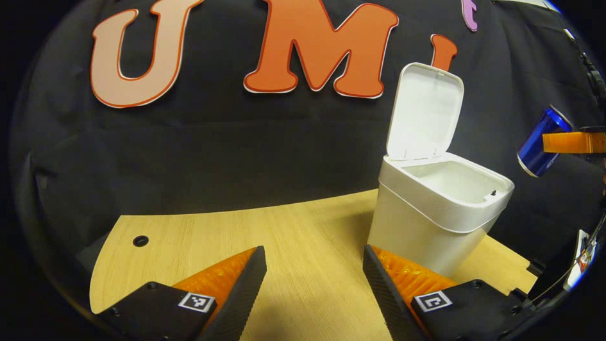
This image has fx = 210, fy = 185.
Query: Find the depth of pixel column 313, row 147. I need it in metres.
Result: About 0.503 m
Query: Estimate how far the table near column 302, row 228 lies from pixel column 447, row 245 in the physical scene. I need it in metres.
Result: About 0.360 m
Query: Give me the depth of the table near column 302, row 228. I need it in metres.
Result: About 0.508 m
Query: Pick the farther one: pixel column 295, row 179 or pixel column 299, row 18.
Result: Pixel column 295, row 179
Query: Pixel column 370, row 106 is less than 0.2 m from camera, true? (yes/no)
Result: No
